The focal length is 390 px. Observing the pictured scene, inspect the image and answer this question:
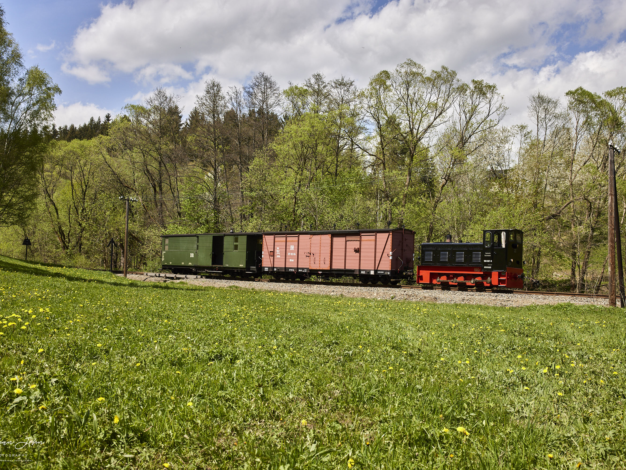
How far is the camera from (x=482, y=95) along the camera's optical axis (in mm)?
35900

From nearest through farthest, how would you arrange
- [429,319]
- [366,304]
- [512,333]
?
1. [512,333]
2. [429,319]
3. [366,304]

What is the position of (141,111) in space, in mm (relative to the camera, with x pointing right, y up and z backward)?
(-19766, 14186, -44455)

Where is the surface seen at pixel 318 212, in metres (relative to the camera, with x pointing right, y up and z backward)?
(0.51, 2.15, -37.43)

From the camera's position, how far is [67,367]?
4487 millimetres

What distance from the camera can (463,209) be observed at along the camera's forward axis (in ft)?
116

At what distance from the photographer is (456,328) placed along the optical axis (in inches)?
376

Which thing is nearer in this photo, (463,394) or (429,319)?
(463,394)

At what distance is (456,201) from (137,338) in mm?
32831

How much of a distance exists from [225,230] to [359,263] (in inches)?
817

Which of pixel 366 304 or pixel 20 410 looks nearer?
pixel 20 410

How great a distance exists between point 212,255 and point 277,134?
57.3 ft

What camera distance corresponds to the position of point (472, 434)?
375 centimetres

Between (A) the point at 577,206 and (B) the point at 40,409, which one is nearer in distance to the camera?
(B) the point at 40,409

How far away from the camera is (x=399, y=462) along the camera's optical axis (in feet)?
10.3

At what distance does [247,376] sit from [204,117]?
134 ft

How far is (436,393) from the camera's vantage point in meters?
4.71

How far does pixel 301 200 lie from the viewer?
3826cm

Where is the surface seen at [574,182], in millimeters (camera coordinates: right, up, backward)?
(21497, 4319, -32595)

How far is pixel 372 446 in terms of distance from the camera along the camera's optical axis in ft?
10.9

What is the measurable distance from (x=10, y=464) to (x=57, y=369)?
6.03 ft

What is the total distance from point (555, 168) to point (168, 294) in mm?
33028

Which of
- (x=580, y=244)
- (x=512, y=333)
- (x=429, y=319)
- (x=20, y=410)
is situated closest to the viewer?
(x=20, y=410)
